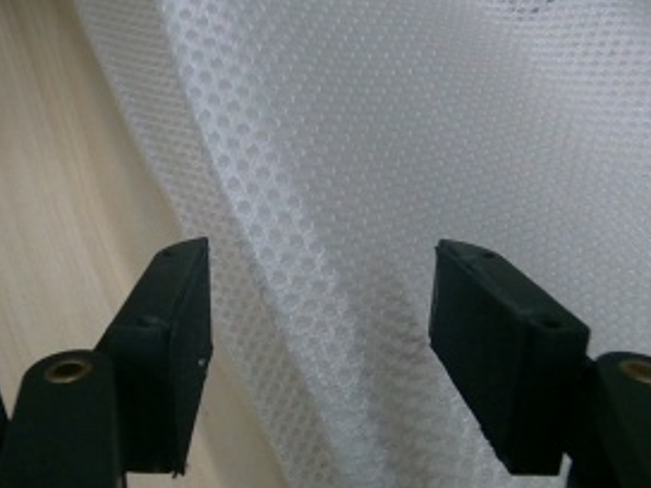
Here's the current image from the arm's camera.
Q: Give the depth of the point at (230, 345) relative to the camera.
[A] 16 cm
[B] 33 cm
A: A
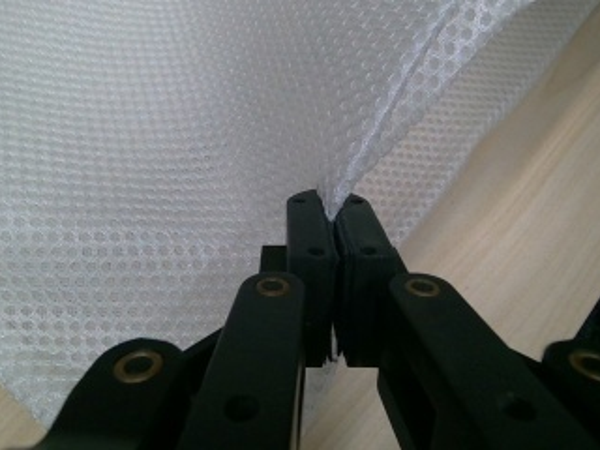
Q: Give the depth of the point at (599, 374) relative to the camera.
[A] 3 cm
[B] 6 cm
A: B
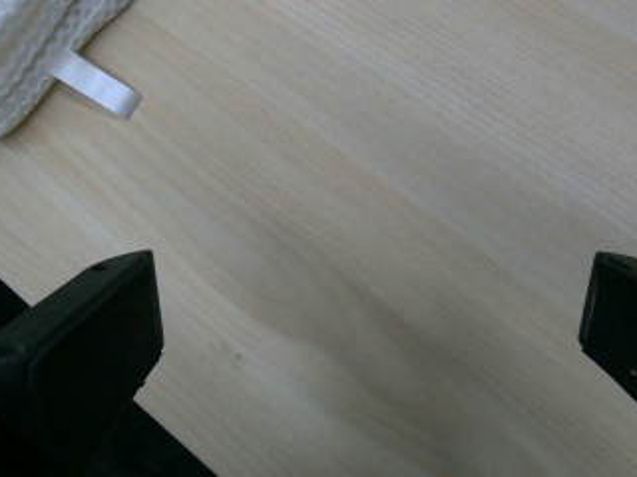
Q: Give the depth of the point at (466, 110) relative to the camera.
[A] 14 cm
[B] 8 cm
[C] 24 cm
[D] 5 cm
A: A
